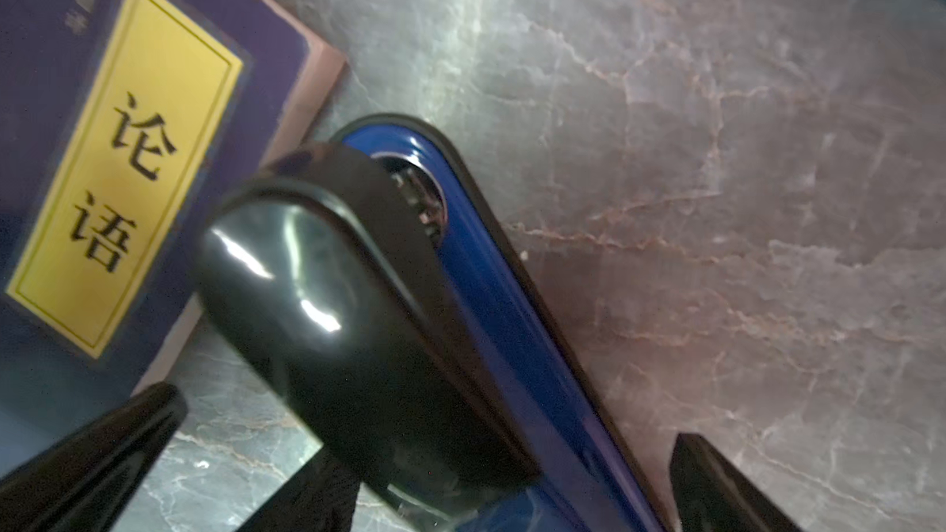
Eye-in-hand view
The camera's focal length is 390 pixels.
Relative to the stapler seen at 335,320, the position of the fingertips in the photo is lower.
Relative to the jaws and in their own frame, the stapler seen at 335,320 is 24 millimeters left, 55 millimeters up and 20 millimeters back.
